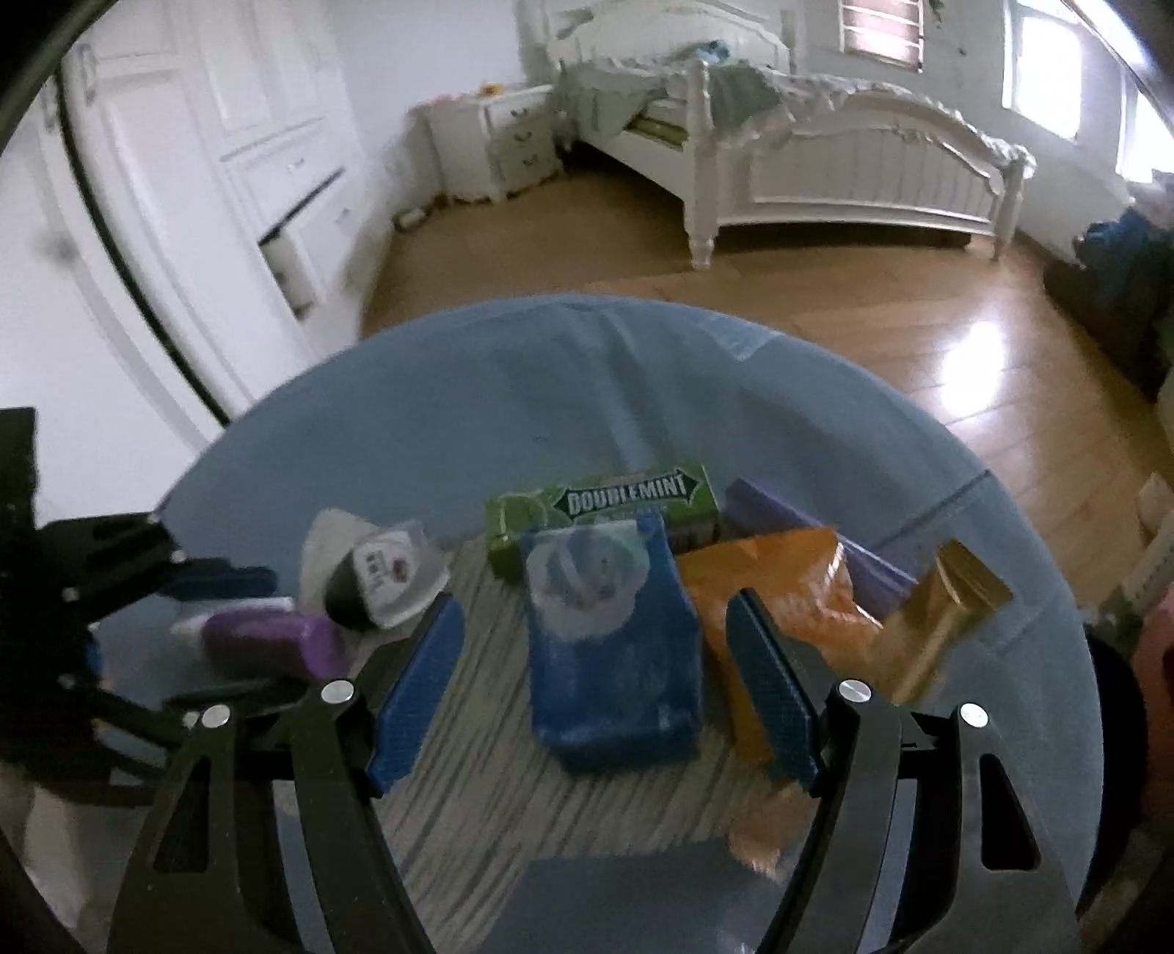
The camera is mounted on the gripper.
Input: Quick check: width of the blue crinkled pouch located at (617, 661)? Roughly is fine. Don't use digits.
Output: five centimetres
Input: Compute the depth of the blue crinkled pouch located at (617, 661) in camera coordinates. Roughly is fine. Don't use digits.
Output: twelve centimetres
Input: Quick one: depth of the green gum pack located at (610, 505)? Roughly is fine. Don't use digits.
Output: fifteen centimetres
